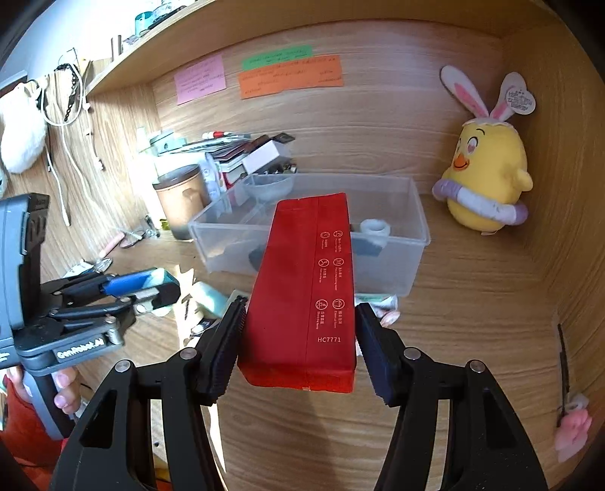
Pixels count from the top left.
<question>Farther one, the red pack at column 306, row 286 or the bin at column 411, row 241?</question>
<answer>bin</answer>
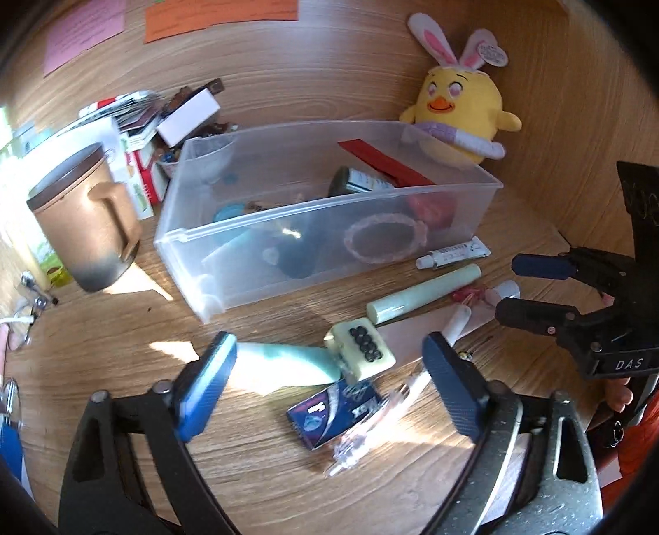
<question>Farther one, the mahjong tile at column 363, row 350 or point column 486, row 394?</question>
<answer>mahjong tile at column 363, row 350</answer>
